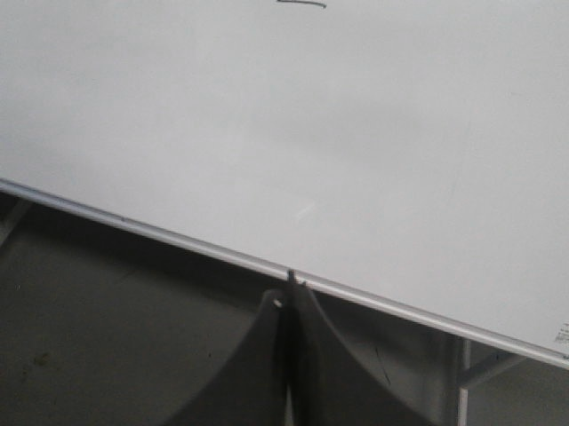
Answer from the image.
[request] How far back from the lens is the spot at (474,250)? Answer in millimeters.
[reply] approx. 450 mm
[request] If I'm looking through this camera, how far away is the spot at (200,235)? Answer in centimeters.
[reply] approx. 52.5 cm
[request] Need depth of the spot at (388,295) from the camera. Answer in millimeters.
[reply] approx. 497 mm
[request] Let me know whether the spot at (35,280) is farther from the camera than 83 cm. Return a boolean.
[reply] true
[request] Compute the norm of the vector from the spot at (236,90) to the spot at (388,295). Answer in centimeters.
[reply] approx. 27.9 cm
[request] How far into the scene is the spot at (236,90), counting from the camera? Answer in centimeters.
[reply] approx. 44.0 cm
